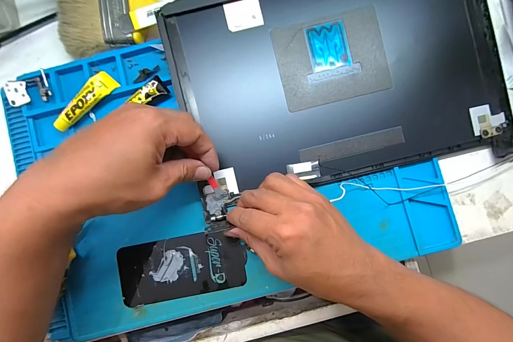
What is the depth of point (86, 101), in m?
0.30
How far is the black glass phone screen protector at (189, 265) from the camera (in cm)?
30.3
